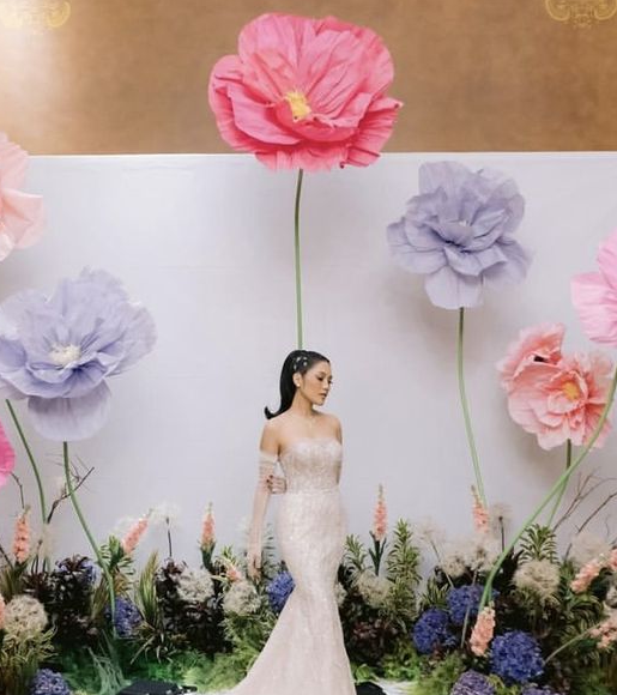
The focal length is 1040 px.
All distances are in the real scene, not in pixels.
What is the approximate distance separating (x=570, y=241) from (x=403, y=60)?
1.50 meters

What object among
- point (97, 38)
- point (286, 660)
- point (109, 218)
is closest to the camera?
point (286, 660)

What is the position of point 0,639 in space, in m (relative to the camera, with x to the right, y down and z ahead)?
(-1.14, 1.08, 3.85)

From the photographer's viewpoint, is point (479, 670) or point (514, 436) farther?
point (514, 436)

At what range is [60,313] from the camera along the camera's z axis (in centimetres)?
389

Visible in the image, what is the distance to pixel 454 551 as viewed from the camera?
4.14m

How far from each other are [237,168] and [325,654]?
205 cm

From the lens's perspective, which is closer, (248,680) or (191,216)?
(248,680)

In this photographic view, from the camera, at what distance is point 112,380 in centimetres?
447

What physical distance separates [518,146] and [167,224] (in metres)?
1.98

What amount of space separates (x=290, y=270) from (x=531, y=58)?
192 centimetres

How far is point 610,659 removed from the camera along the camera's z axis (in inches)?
153

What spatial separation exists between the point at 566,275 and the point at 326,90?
1361 millimetres

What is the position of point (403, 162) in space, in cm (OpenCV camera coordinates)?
(41, -80, 451)

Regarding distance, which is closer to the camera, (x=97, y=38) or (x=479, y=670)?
(x=479, y=670)

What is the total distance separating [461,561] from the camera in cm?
417

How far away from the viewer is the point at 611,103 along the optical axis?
17.8ft

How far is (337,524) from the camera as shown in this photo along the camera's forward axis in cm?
388

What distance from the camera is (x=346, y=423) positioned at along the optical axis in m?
4.46

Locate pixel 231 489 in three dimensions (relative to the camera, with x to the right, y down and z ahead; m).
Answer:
(-0.33, 0.61, 4.47)

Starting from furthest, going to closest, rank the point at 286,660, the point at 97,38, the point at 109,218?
1. the point at 97,38
2. the point at 109,218
3. the point at 286,660

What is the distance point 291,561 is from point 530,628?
93 cm

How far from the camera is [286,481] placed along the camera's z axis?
12.8 feet
